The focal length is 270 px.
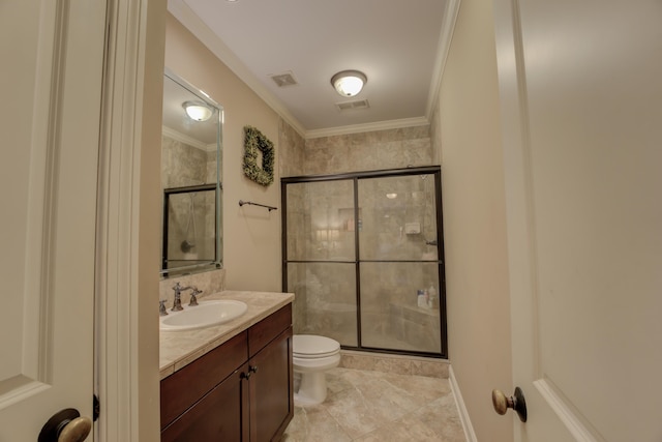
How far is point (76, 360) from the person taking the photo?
516mm

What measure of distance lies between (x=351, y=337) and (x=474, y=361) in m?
1.57

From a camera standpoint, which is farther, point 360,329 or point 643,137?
point 360,329

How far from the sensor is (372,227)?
118 inches

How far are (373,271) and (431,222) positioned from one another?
809 mm

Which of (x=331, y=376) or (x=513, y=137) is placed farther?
(x=331, y=376)

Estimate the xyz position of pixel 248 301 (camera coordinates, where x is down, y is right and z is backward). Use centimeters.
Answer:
(49, -50, -164)

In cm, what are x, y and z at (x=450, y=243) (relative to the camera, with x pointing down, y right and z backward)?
(19, 98, -220)

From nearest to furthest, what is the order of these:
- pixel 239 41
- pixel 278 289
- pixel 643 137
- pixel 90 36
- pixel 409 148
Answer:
1. pixel 643 137
2. pixel 90 36
3. pixel 239 41
4. pixel 278 289
5. pixel 409 148

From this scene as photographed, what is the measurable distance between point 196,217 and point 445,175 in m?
1.98

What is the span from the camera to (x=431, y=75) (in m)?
2.37

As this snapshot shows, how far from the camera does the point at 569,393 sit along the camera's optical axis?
0.43 metres

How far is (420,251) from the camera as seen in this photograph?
111 inches

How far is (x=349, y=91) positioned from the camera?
7.77ft

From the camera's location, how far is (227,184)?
200cm

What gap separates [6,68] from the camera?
1.42 ft

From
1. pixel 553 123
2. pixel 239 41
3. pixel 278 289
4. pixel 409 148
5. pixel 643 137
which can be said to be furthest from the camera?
pixel 409 148

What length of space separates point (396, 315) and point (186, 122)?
260 cm

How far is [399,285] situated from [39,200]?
284 centimetres

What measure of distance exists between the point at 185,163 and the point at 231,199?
1.40 ft

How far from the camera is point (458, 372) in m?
2.00

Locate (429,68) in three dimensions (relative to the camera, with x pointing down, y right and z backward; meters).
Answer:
(-1.30, 0.84, -2.29)
